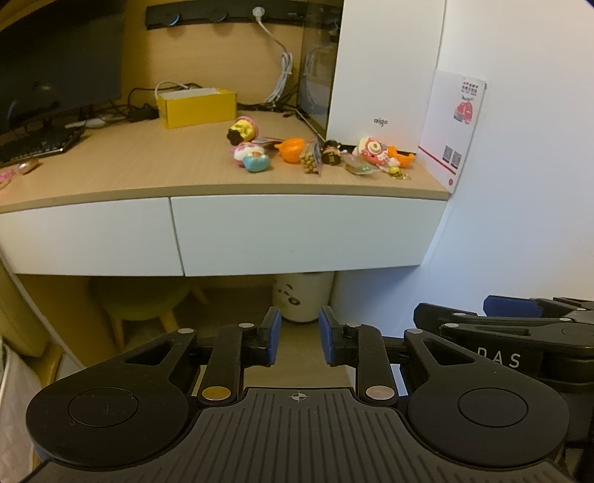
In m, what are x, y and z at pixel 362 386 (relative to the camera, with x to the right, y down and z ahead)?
(0.016, 0.036, 0.062)

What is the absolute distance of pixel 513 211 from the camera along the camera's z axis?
0.314 metres

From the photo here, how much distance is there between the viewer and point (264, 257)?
0.454m

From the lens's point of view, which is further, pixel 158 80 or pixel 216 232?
pixel 158 80

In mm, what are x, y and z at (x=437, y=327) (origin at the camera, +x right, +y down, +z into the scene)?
(79, 47, 140)

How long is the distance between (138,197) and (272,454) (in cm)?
39.8

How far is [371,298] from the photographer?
2.621 feet

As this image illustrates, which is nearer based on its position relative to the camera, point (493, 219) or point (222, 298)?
point (493, 219)

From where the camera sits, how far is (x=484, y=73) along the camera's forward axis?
309mm

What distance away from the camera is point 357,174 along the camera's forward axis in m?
0.439

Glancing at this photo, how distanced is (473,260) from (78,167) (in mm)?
750

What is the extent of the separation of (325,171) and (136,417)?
0.428 metres

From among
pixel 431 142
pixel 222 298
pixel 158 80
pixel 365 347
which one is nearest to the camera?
pixel 365 347

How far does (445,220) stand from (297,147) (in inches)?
11.92

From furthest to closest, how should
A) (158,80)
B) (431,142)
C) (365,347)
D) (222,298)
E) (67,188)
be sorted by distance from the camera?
(222,298) > (158,80) > (431,142) > (67,188) > (365,347)

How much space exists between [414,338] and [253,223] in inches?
13.76

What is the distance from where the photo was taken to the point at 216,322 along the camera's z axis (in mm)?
1076

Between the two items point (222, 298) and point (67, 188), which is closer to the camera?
point (67, 188)

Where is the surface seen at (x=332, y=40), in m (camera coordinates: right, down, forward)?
(0.061, -0.383, 0.415)

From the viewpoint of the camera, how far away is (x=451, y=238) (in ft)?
1.512

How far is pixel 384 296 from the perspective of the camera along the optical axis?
72.2 centimetres

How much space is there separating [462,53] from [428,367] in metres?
0.532

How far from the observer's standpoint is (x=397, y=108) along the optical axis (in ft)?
1.550
